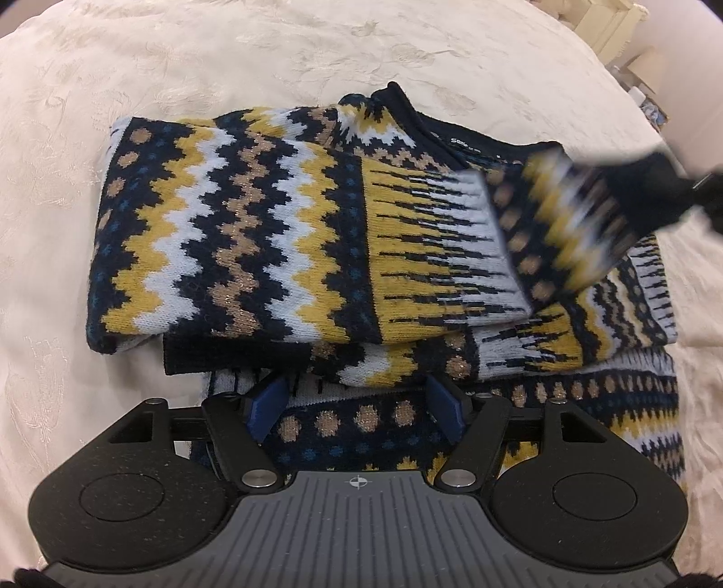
**Question:** Which is at less depth: the sweater located at column 280, row 235 or the navy collar located at column 452, row 135?
**Answer:** The sweater

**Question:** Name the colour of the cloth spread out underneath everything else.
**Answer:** The cloth underneath is cream.

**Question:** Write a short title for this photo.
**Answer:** A gripper folding a patterned knit garment on a bed-like surface.

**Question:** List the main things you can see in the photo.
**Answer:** A patterned knit garment, a pale textured cloth beneath it, and a dark gripper with two jaws are in view.

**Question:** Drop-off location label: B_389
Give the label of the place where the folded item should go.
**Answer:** B_389

